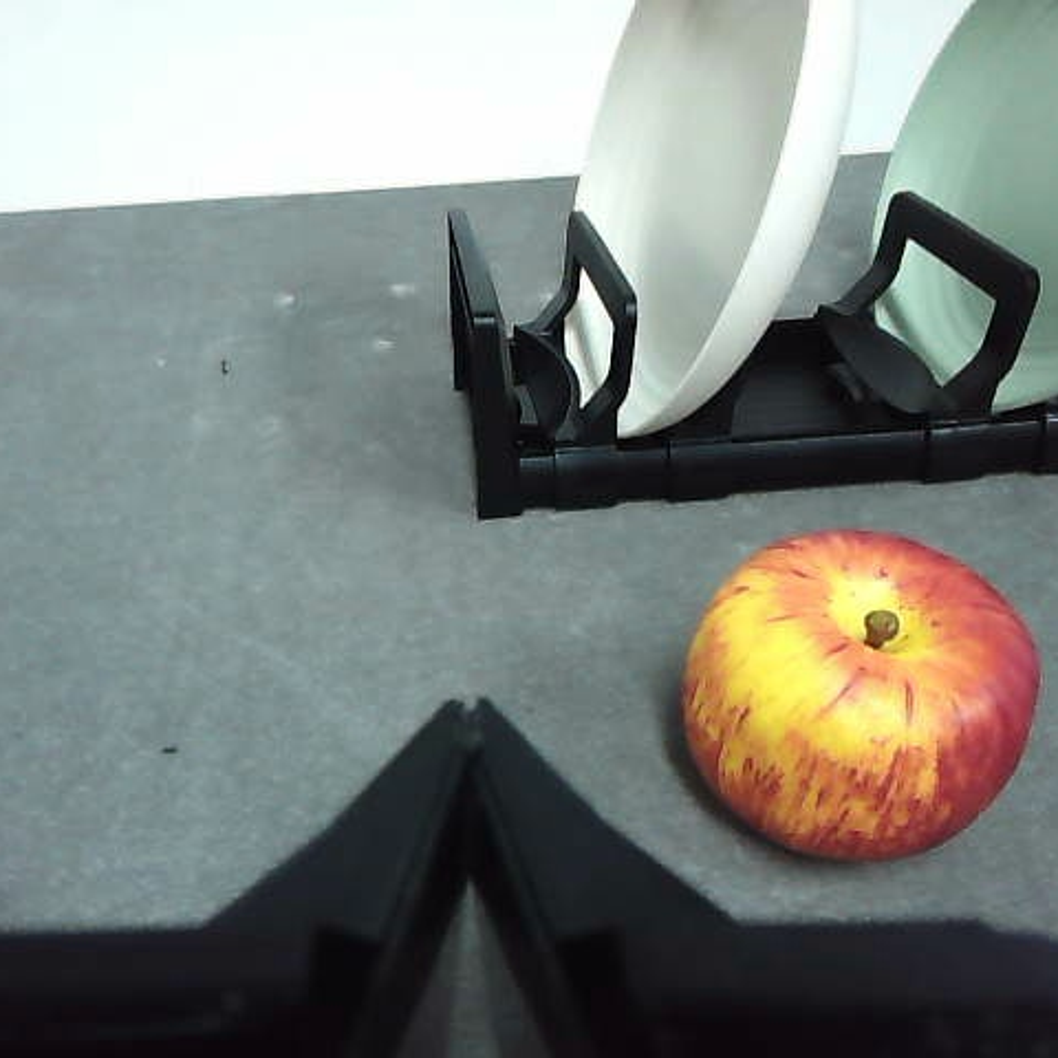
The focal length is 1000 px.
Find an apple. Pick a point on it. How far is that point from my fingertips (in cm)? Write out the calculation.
Where the fingertips would meet: at (473, 771), depth ~ 12.3 cm
Apple: at (862, 691), depth ~ 20.8 cm
Forward = object depth - fingertip depth = 20.8 - 12.3 = 8.5 cm
Right of the fingertips ~ 8.1 cm
Down from the fingertips ~ 0.4 cm
Distance = sqrt(forward**2 + right**2 + down**2) = sqrt(8.5**2 + 8.1**2 + 0.4**2) = 11.7 cm
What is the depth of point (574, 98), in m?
0.70
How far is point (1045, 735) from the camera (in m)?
0.27
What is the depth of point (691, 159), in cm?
40.1
